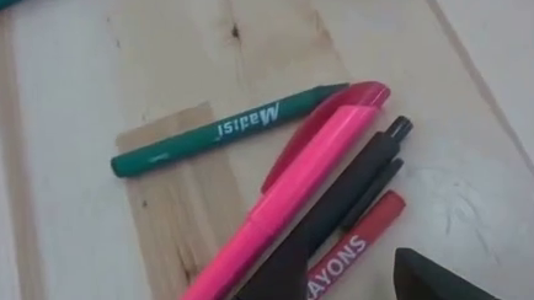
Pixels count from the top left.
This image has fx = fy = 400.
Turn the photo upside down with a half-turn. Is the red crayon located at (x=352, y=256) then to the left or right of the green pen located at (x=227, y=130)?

left

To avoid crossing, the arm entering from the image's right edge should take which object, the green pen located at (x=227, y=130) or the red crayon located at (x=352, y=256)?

the red crayon

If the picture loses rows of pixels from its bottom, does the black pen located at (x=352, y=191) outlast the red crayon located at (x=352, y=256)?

yes

